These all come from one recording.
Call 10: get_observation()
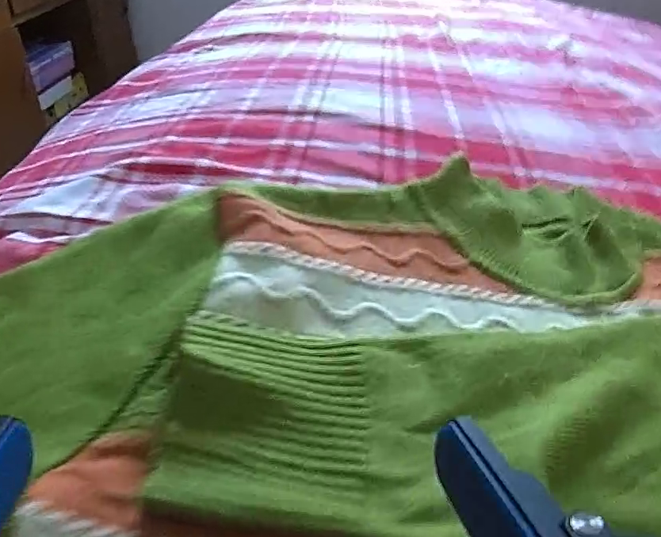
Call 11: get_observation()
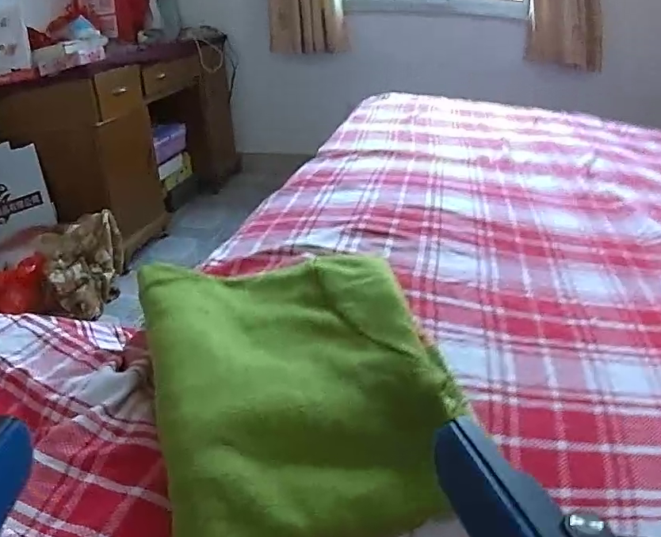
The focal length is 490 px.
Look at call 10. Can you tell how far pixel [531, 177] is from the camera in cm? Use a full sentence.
Measured from the camera, pixel [531, 177] is 30.3 cm away.
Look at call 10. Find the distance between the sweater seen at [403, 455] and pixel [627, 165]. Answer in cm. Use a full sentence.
From the sweater seen at [403, 455] to pixel [627, 165] it is 31.8 cm.
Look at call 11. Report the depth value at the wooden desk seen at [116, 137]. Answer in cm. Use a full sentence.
Relative to the camera, the wooden desk seen at [116, 137] sits at a depth of 155.1 cm.
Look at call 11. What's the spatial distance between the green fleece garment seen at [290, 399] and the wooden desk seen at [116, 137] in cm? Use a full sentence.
From the green fleece garment seen at [290, 399] to the wooden desk seen at [116, 137] it is 155.0 cm.
